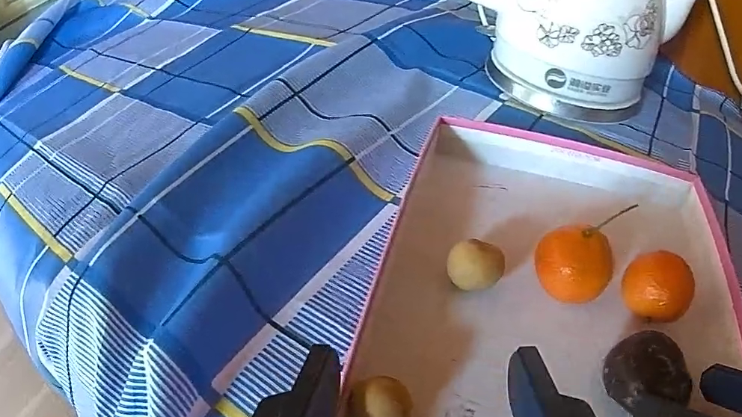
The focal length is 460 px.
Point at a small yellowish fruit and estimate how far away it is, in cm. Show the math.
Pixel: (473, 263)
Opposite edges: (446, 264), (504, 264)
Size in pixels = 504 - 446 = 58 px
Real size ≈ 2.8 cm
Distance from the camera = focal length × real size / size in pixels = 460 × 2.8 / 58 = 22.2 cm
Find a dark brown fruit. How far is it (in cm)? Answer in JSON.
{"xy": [648, 361], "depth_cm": 17.9}
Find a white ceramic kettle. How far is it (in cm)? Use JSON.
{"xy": [585, 10], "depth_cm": 30.6}
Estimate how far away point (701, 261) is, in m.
0.247
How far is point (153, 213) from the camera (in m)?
0.235
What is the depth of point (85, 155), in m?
0.291
